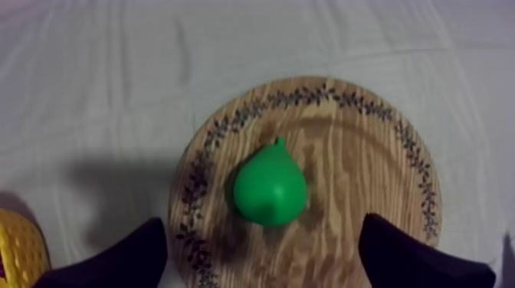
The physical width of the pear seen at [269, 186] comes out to 3 inches.
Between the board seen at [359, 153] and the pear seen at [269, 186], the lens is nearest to the pear.
